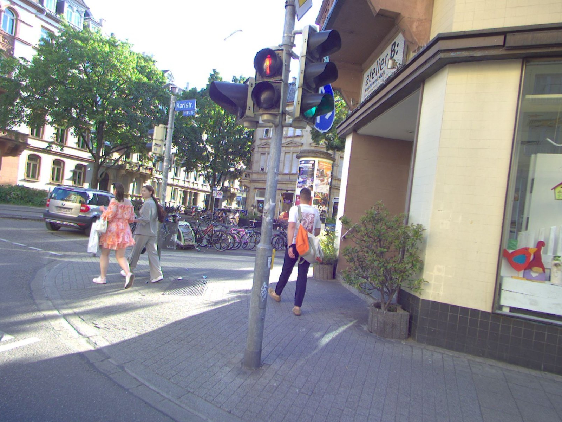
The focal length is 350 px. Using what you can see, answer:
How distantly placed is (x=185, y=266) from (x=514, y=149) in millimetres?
6809

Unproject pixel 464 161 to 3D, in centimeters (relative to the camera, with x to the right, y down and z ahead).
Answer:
(212, -55, 411)

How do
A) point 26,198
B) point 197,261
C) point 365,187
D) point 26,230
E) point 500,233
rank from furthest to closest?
point 26,198
point 26,230
point 197,261
point 365,187
point 500,233

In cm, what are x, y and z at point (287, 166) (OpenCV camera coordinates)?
(62, -434, 3545)

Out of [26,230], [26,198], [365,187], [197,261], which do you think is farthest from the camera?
[26,198]

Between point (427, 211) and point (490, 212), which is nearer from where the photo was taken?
point (490, 212)

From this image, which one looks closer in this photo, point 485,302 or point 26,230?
point 485,302

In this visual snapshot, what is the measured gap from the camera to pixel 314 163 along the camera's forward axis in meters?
14.1

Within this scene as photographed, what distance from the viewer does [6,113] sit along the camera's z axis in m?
24.3

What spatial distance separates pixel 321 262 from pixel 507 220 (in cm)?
220

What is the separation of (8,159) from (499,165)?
37.5 meters

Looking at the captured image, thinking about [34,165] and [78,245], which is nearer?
[78,245]

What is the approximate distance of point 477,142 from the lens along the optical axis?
407 centimetres

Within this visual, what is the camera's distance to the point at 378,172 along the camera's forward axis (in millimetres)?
7642

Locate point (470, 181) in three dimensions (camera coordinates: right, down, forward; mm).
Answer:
(2174, -324, 4074)

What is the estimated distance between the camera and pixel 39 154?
32598 mm

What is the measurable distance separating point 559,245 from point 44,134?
39520 mm

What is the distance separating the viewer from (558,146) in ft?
13.1

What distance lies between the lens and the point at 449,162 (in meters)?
4.18

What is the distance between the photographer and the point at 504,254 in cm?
387

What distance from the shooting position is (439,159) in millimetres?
4196

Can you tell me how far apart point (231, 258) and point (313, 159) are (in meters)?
5.71

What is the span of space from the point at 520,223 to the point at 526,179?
65 centimetres
